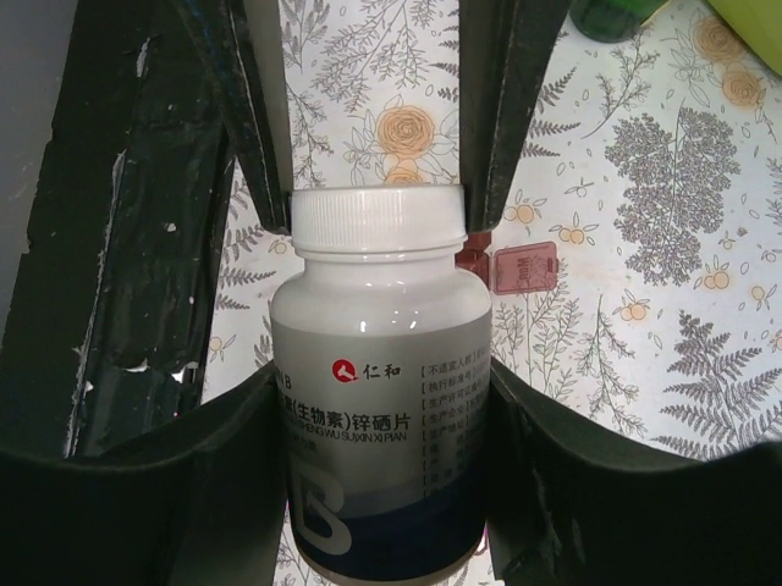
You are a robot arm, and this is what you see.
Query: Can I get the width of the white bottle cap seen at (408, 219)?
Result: 1.2 cm
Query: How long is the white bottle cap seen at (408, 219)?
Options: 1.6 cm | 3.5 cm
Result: 3.5 cm
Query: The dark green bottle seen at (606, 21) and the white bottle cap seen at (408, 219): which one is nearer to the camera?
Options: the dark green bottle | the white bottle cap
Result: the white bottle cap
